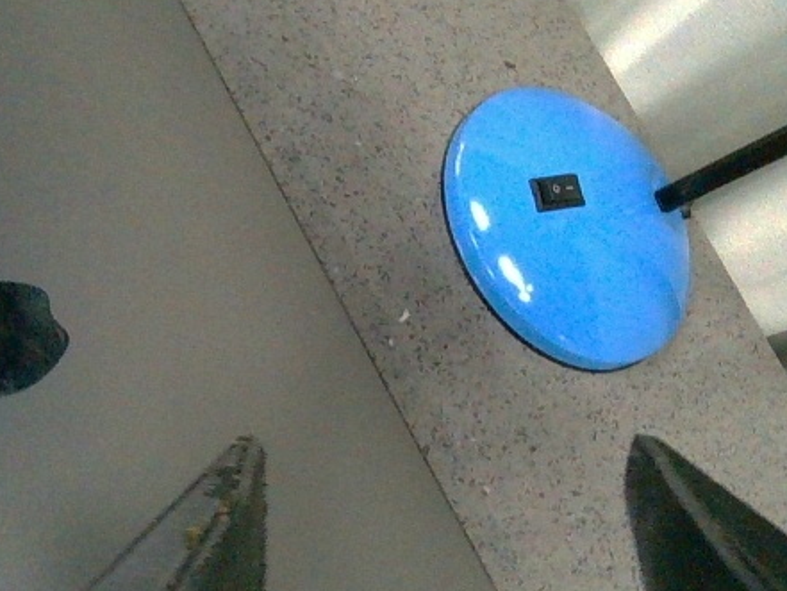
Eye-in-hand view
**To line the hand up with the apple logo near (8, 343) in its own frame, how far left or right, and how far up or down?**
110 millimeters to the left / 39 millimeters down

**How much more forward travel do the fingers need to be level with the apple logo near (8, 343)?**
Approximately 87 millimeters

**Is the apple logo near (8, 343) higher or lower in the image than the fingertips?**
Higher

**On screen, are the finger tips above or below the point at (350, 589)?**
Above

